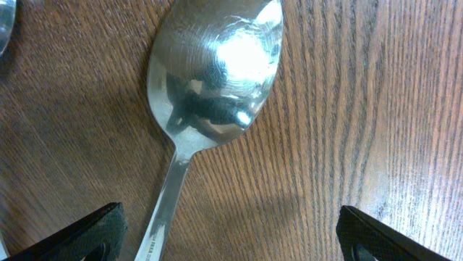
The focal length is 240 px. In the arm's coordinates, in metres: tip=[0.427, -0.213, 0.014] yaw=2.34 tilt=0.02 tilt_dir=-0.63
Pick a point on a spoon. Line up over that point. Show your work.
Spoon: pixel (214, 60)
Going straight down, the gripper lands at: (229, 184)
Error right in the image ≈ -0.006 m
Error up in the image ≈ 0.059 m
Image right, in the arm's axes = (cos(yaw), sin(yaw)) = (cos(2.34), sin(2.34)) = (-0.696, 0.718)
Image up, in the arm's axes = (-sin(yaw), cos(yaw)) = (-0.718, -0.696)
Move = error right × image right + error up × image up = -0.006 × (-0.696, 0.718) + 0.059 × (-0.718, -0.696) = (-0.038, -0.045) m
Target = tip + move = (0.427, -0.213) + (-0.038, -0.045) = (0.389, -0.258) m
Distance to move = √((-0.038)² + (-0.045)²) = 0.059 m
Lined up to begin with (within 0.02 m)? 0.059 ≥ 0.02, so no
